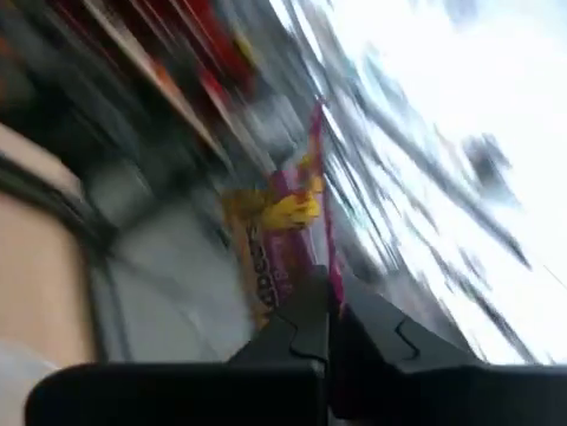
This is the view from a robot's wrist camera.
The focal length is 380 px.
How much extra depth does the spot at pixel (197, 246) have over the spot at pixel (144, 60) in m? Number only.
0.78
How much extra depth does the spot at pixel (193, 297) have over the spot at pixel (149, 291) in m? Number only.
0.53
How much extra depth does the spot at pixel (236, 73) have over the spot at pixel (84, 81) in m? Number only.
1.34
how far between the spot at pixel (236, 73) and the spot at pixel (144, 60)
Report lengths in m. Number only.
0.87
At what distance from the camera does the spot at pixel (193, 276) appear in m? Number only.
3.37
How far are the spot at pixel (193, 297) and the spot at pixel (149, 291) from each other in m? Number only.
0.57
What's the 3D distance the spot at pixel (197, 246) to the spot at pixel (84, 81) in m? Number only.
1.98
